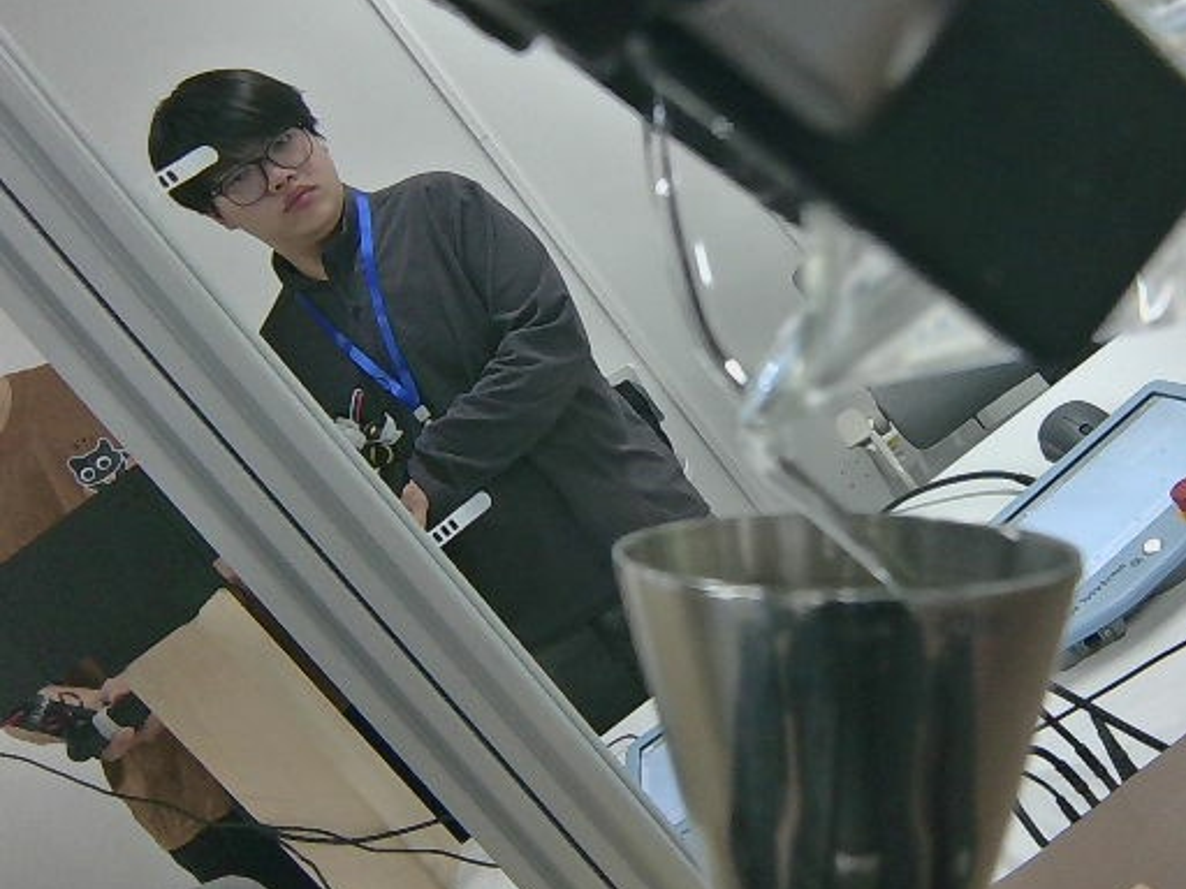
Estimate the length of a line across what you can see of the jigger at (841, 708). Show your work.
Actual span ≈ 8.8 cm
Edge pixels: (659, 708), (1036, 708)
Span in pixels = 1036 - 659 = 377 px
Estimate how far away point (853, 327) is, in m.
0.19
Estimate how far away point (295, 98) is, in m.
1.34
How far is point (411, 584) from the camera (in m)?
0.45
